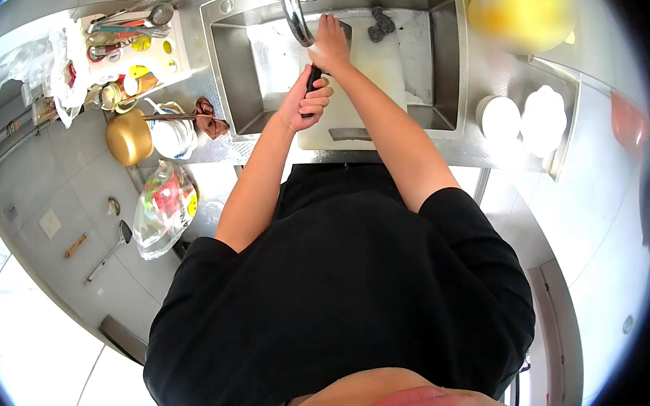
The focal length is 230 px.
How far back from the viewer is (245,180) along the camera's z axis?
1.365 ft

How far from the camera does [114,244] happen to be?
0.658m

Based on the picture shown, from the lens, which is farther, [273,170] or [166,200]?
[166,200]

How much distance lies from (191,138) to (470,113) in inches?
32.47

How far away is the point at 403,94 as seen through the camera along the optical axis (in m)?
0.540

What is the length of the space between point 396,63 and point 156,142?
78.3 cm

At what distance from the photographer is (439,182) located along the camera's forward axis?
309mm

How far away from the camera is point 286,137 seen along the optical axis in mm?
446

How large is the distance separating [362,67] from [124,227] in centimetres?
111.4

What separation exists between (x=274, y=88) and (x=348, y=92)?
393mm

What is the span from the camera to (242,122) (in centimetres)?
76.1

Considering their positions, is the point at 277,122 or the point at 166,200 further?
the point at 166,200

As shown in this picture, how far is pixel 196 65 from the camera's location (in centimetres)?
51.1

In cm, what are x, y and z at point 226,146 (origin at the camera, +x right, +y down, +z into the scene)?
(-31.2, -17.9, 68.1)

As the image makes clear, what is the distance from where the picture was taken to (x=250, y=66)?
675 millimetres

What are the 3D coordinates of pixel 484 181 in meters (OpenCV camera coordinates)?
(1.114, -0.136, 1.338)

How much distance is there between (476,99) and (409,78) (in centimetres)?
27.6

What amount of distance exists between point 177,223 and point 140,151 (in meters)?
0.322

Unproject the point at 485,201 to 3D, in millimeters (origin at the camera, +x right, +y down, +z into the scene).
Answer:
(8492, -7, 10153)

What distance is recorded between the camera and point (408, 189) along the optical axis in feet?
1.161
